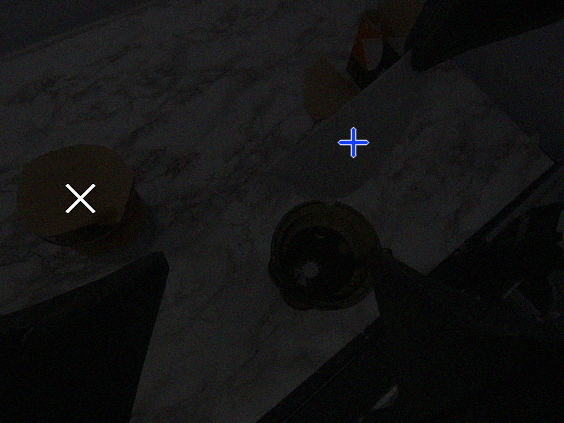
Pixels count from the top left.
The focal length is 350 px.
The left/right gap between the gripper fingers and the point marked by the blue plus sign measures 0.05 m right.
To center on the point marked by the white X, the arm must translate left.
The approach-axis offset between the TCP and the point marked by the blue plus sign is 0.09 m.
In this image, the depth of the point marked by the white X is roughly 0.36 m.
